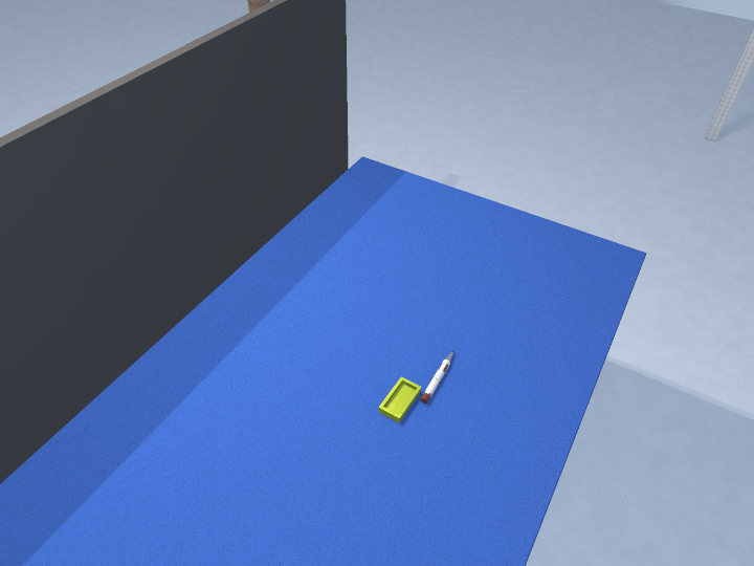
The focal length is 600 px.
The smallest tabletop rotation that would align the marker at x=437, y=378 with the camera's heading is 28 deg.
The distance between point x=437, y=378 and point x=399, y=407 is 3in.
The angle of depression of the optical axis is 44 deg.
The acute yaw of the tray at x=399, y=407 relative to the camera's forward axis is 31 deg.
